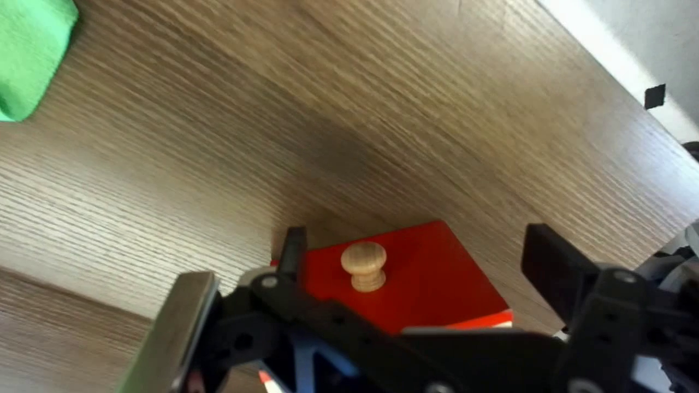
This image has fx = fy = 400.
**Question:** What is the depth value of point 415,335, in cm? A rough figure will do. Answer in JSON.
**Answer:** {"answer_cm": 10}

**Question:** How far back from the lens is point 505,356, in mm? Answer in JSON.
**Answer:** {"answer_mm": 91}

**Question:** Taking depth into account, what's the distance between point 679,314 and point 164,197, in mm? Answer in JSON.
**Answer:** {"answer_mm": 238}

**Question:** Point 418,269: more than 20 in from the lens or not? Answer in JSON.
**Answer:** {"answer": false}

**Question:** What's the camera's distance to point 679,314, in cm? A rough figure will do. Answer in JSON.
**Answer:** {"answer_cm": 11}

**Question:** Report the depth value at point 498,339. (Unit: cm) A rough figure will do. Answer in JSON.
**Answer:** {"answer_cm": 10}

